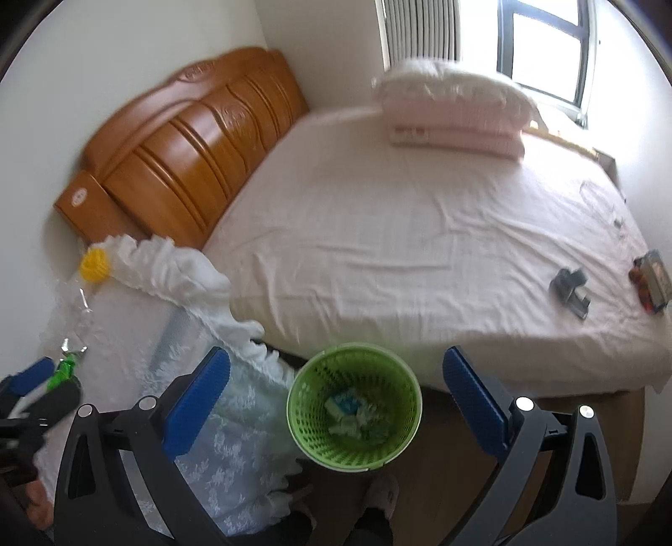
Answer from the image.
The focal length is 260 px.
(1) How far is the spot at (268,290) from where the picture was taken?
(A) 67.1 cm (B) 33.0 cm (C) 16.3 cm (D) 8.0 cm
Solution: A
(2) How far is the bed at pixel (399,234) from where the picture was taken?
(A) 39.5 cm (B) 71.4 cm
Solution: B
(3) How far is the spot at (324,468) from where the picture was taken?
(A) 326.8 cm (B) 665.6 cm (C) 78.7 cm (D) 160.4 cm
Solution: C
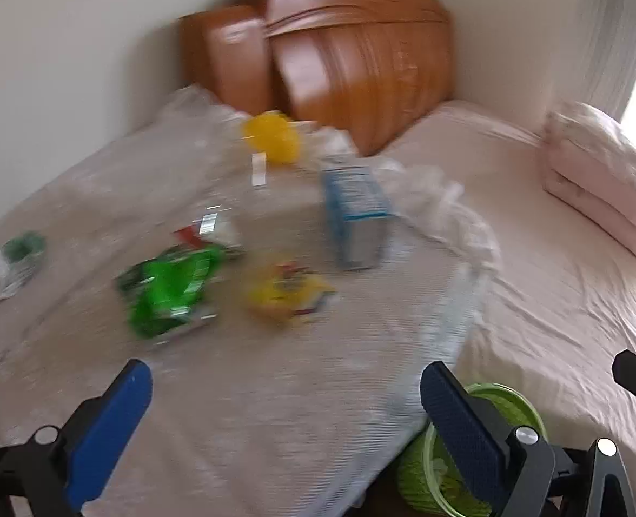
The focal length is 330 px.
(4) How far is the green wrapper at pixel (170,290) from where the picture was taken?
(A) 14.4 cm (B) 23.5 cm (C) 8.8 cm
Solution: B
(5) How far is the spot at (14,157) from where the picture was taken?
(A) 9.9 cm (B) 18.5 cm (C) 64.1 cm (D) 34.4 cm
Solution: D
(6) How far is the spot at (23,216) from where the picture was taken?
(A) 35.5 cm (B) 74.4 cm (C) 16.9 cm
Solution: A
